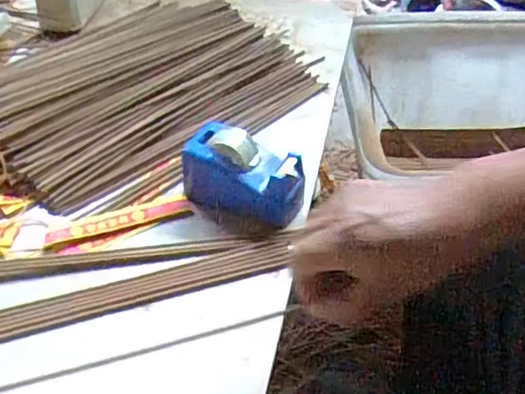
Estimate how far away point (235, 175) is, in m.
0.457
